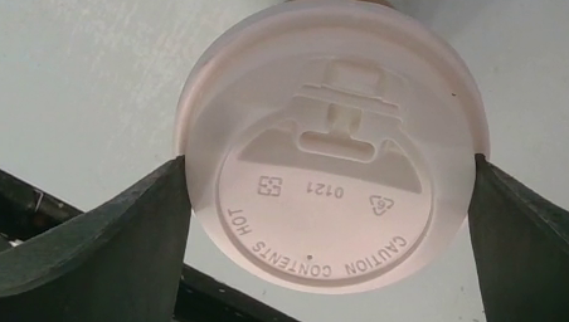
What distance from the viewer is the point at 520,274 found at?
0.106 m

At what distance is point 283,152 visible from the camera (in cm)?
14.4

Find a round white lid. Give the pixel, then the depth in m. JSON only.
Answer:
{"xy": [332, 144], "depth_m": 0.142}

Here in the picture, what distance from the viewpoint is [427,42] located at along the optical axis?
0.133 metres

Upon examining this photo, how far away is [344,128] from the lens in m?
0.140

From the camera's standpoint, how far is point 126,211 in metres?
0.108

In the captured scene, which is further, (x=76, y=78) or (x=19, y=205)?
(x=19, y=205)

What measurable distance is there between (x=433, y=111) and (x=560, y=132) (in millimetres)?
139

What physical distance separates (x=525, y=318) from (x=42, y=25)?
220 millimetres

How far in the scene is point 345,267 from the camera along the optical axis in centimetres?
15.7

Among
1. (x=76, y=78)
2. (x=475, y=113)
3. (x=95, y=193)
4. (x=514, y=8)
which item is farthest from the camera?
(x=95, y=193)

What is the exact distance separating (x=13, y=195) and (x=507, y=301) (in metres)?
0.253

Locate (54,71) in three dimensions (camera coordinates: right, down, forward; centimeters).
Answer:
(-10.1, -4.0, 24.8)

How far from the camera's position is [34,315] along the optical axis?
74 millimetres

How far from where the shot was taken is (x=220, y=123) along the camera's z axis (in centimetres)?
14.2

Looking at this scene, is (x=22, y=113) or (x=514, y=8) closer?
(x=514, y=8)

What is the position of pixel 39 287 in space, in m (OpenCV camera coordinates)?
(-0.031, 0.016, 0.075)
